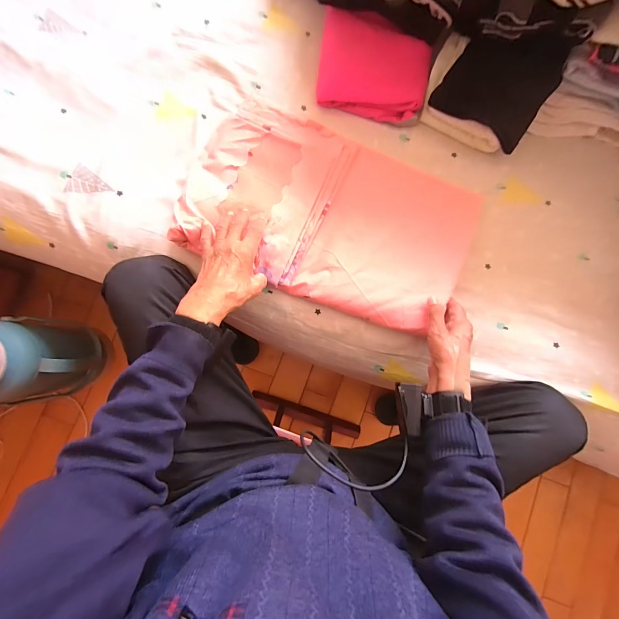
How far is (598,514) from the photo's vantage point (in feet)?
3.138

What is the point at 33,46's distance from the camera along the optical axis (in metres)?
0.565

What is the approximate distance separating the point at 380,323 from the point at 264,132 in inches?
14.87

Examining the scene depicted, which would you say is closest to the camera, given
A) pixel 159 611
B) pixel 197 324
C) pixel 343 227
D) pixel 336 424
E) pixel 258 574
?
pixel 159 611

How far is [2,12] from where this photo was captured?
1.845 ft

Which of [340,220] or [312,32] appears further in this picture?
[312,32]

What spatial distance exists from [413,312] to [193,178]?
0.410m

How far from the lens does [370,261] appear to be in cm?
54.5

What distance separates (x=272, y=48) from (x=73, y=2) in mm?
361

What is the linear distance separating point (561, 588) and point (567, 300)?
3.005 ft

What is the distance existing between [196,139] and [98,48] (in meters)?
0.243

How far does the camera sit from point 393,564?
28.1 cm

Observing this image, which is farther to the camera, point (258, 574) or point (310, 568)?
point (310, 568)

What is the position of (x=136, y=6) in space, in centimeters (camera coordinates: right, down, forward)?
(-31.2, -54.9, 59.9)

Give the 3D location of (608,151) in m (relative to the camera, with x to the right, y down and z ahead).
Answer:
(0.576, -0.304, 0.637)

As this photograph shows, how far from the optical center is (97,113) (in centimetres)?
57.6

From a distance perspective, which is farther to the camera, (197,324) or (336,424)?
(336,424)

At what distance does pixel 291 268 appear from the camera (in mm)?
530

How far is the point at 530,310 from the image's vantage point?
580mm

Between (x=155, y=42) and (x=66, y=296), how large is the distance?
678 mm

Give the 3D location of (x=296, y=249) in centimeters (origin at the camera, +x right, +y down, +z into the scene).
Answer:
(-2.2, -9.7, 53.4)

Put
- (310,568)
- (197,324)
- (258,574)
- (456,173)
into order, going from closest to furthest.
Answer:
(258,574)
(310,568)
(197,324)
(456,173)

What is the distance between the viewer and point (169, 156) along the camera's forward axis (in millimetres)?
567
